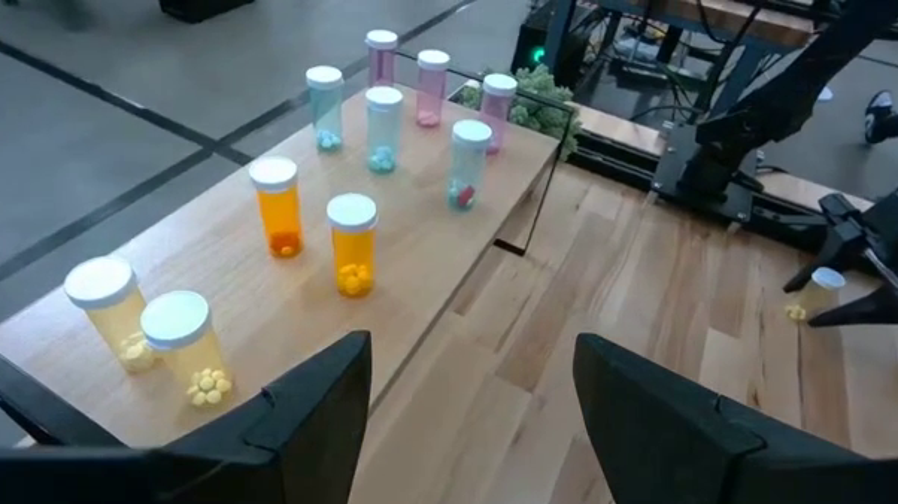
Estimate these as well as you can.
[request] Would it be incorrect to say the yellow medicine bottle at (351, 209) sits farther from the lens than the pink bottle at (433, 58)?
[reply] Yes.
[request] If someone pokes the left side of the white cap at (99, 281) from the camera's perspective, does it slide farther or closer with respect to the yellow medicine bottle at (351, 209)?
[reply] Closer.
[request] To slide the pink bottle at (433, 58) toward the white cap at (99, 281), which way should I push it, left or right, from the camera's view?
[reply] Left.
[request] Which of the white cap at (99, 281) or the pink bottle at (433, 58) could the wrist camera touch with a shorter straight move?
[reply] The white cap.
